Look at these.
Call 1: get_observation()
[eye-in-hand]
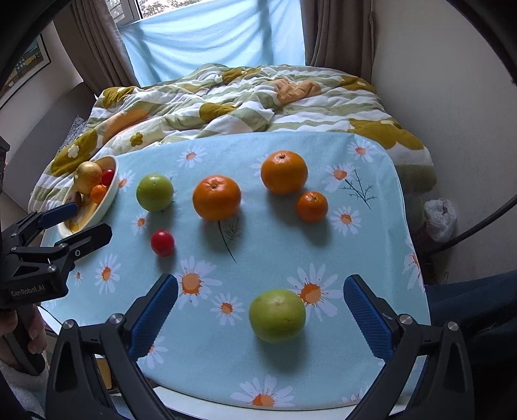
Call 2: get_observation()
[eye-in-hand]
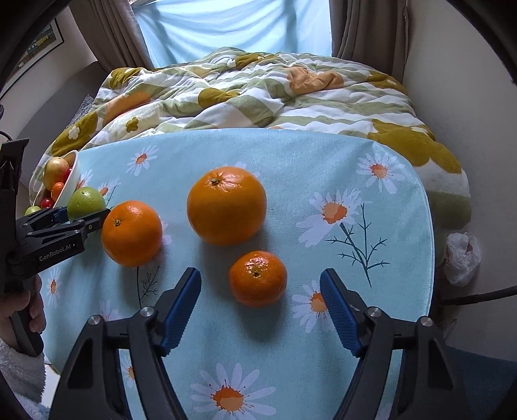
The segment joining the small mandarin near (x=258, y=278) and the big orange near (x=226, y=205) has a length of 4.8 cm.
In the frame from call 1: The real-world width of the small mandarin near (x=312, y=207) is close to 3.7 cm.
